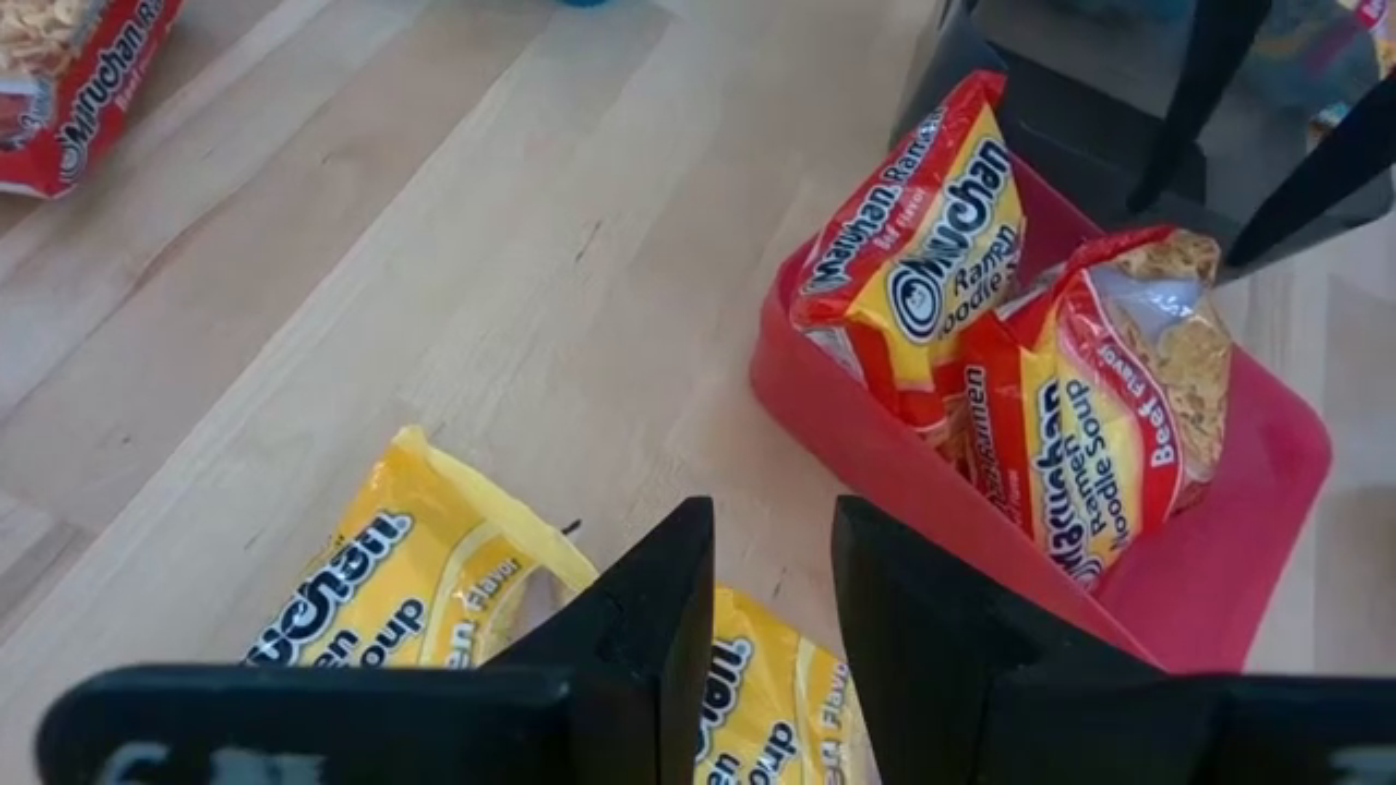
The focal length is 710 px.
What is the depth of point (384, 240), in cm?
27.1
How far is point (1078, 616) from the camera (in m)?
0.207
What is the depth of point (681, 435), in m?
0.269
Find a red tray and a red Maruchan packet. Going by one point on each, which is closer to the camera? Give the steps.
Red tray: at (1181, 600), depth ≈ 24.3 cm
Red Maruchan packet: at (912, 254), depth ≈ 21.9 cm
Compare the depths: 21.9 < 24.3
Closer: red Maruchan packet
